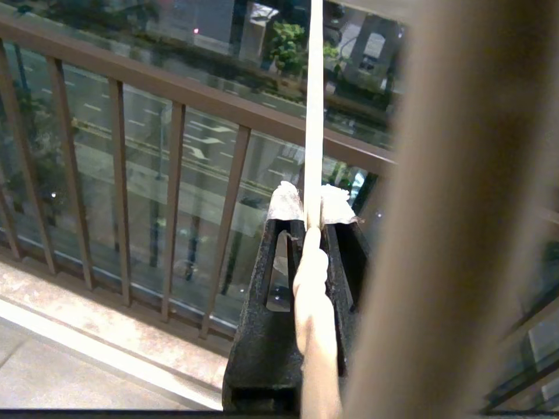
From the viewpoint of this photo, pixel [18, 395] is 122.8 centimetres away.
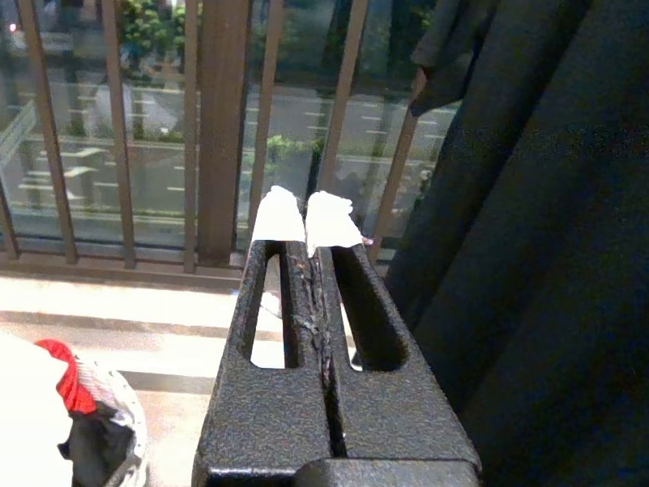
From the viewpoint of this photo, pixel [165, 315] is 107.3 centimetres away.
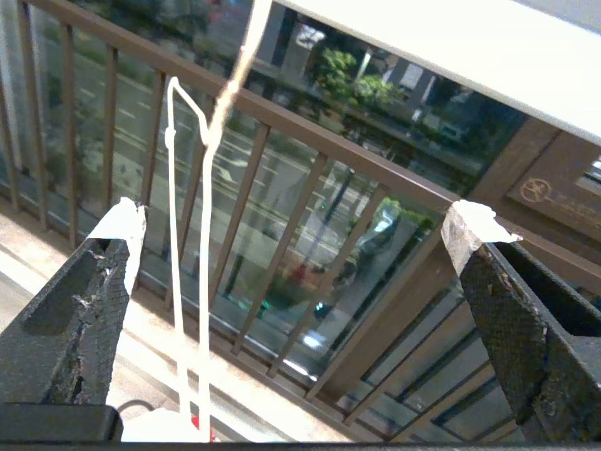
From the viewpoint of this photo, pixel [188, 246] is 112.0 centimetres away.
